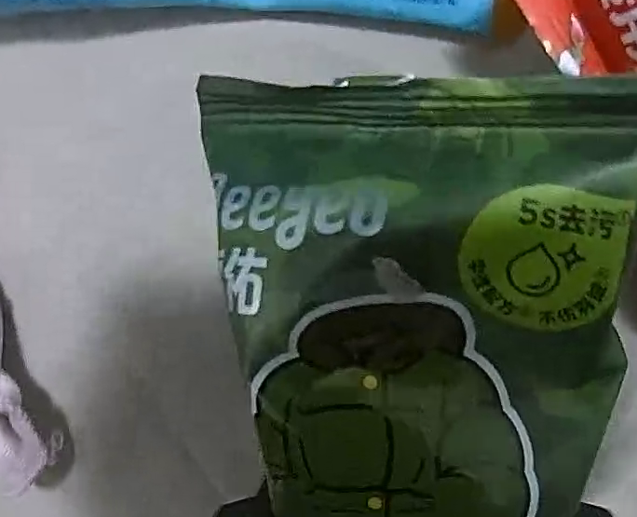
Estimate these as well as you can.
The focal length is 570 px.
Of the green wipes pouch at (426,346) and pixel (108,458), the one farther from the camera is pixel (108,458).
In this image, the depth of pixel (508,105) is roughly 61mm.
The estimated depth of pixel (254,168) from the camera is 71mm.
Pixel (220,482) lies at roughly 134mm from the camera.
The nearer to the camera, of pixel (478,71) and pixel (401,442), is pixel (401,442).
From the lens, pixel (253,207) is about 72mm away.
